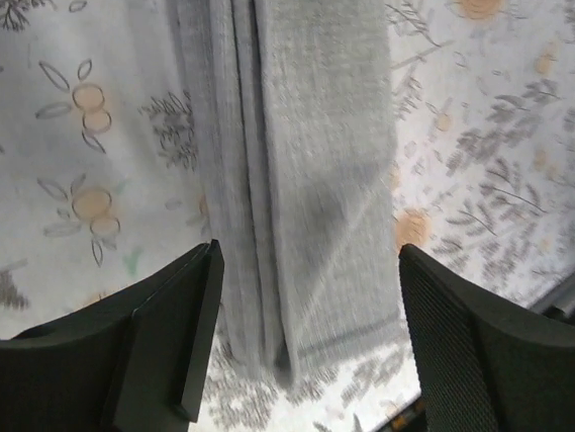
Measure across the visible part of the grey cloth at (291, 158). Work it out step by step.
Physical size ~ 8.3 cm
Edges: (200, 167), (393, 150)
Size in pixels = sqrt((393 - 200)**2 + (167 - 150)**2) = 194 px
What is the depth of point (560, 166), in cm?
30.4
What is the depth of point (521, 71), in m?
0.258
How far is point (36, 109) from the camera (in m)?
0.138
